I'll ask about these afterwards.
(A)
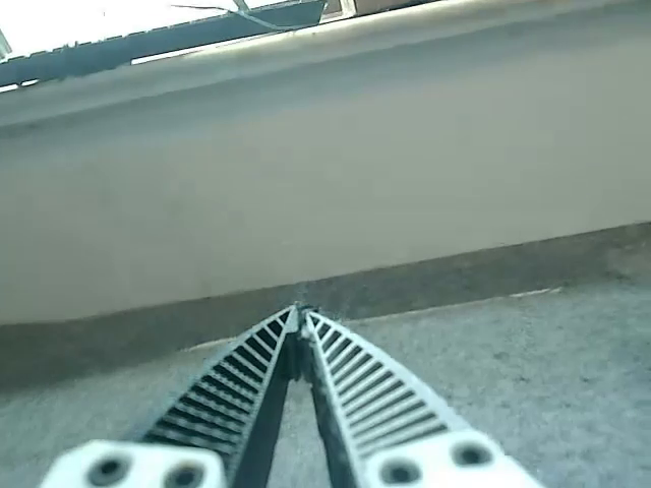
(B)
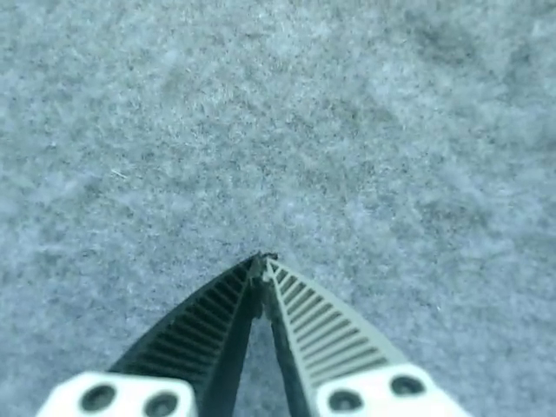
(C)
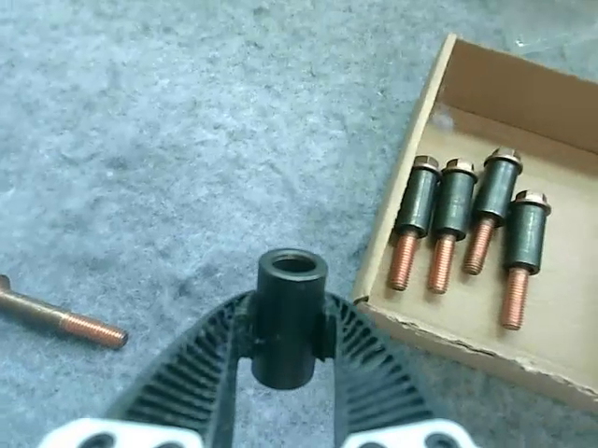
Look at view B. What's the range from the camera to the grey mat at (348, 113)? 13.8 centimetres
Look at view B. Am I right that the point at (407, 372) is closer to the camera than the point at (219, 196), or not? Yes
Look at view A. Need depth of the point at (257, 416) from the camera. 8.8 centimetres
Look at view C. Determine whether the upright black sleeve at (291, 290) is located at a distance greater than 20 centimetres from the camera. No
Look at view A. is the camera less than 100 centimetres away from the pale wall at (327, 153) Yes
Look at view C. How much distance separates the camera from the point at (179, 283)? 21.3 centimetres
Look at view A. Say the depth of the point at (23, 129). 46.5 centimetres
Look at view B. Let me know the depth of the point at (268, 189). 13.7 centimetres
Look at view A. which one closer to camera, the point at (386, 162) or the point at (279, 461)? The point at (279, 461)
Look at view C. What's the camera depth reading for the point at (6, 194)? 22.6 centimetres
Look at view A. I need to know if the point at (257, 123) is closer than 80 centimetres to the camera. Yes
